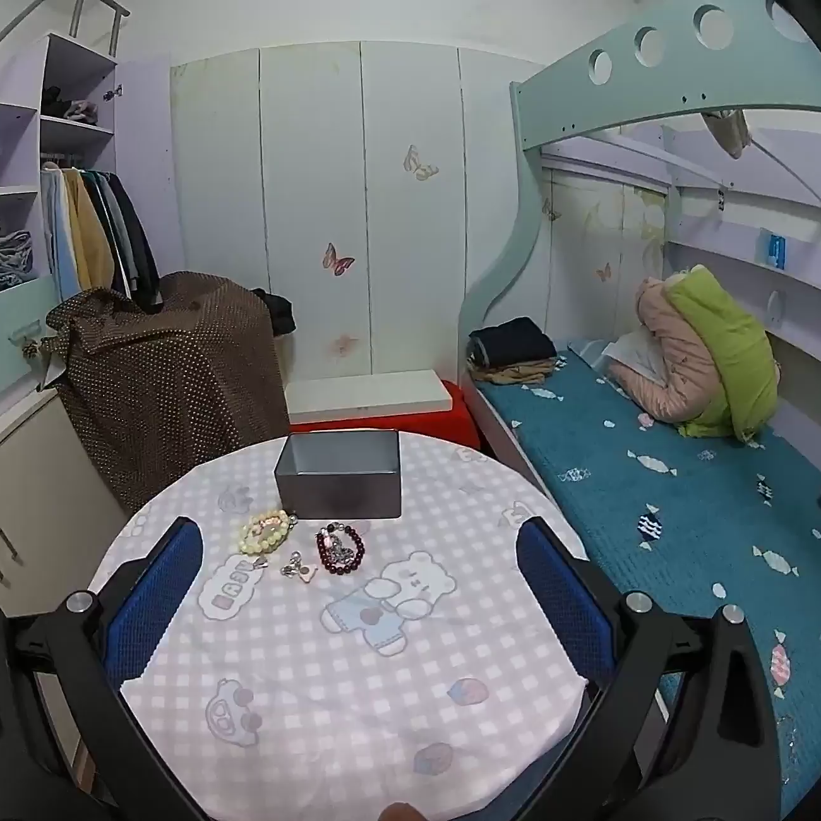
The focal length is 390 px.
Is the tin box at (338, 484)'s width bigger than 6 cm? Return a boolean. true
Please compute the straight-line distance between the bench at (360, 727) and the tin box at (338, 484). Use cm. approx. 26.0 cm
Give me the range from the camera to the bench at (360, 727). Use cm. approx. 22.9 cm
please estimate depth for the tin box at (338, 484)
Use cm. approx. 42.9 cm
